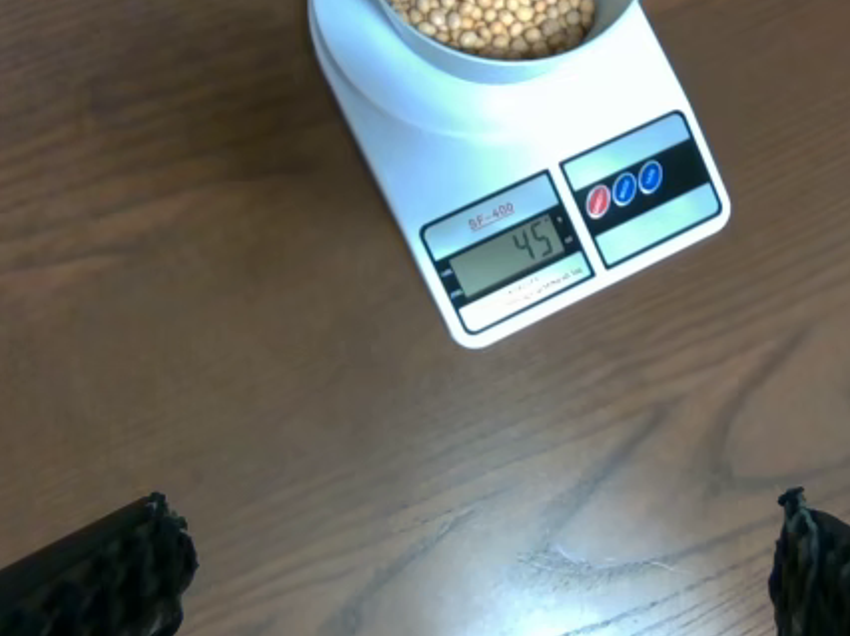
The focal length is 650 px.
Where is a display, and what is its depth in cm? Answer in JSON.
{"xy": [519, 248], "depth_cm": 30.2}
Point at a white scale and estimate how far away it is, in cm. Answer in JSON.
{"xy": [547, 174], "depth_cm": 30.3}
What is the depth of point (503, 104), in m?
0.283
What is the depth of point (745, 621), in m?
0.321
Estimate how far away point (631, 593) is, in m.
0.316
